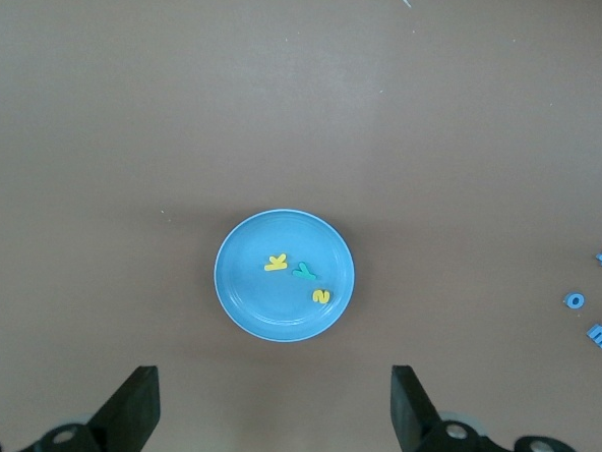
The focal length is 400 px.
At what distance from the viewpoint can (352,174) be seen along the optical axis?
552 millimetres

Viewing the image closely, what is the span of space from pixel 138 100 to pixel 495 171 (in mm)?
502

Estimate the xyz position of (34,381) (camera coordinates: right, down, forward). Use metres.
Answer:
(-0.420, 0.244, 0.614)

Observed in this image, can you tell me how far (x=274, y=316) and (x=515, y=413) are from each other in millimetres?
431

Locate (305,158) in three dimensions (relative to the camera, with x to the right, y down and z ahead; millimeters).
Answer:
(6, -94, 546)

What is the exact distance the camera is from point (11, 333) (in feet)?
1.954

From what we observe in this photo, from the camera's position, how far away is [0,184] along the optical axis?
0.547 meters

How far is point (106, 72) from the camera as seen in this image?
517 mm

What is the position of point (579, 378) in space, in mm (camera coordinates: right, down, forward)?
(447, 244, 628)

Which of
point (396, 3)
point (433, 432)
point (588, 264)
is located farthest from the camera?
point (588, 264)

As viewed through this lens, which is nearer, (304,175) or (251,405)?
(304,175)

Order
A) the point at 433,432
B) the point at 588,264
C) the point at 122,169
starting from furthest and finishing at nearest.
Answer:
the point at 588,264 → the point at 122,169 → the point at 433,432

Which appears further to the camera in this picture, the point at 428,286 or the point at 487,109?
the point at 428,286

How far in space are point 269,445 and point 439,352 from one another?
0.316 m

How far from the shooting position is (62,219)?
21.99 inches

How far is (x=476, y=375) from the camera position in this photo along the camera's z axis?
62.4 centimetres

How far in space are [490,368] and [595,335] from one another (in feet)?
0.548

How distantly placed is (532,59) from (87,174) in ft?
2.052

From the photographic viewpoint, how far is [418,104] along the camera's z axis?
53.3 cm

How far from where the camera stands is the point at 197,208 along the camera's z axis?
559 millimetres

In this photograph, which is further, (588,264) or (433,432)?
(588,264)

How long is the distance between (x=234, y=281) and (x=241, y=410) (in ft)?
0.735

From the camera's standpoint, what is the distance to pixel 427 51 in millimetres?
518
